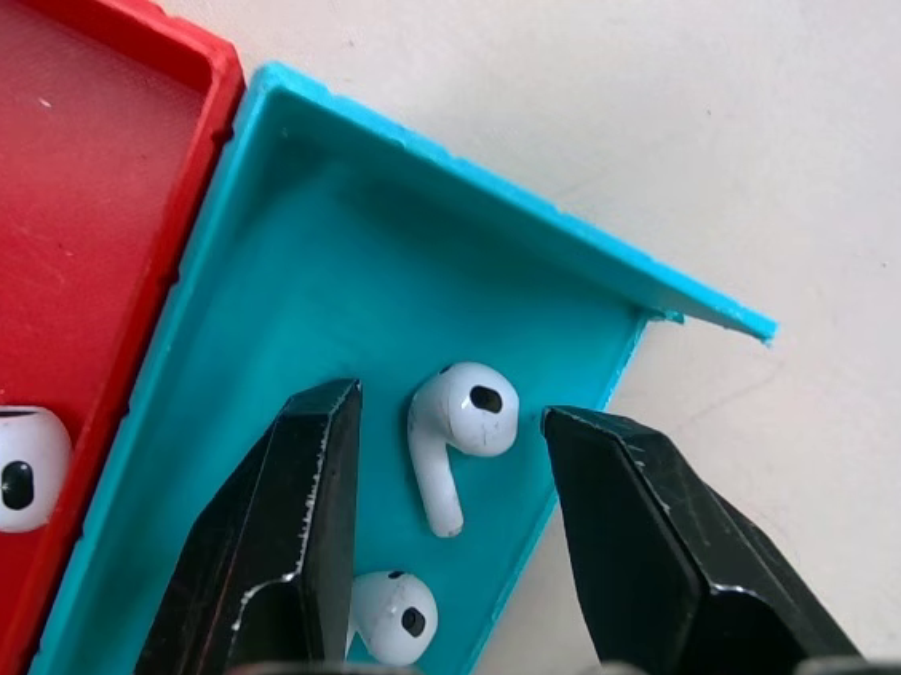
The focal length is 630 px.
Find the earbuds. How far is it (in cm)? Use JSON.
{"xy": [457, 423], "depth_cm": 9.8}
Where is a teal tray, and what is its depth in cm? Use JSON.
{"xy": [304, 257], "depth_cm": 9.8}
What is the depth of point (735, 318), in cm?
7.6
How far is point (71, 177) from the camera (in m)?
0.090
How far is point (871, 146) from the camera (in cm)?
11.6
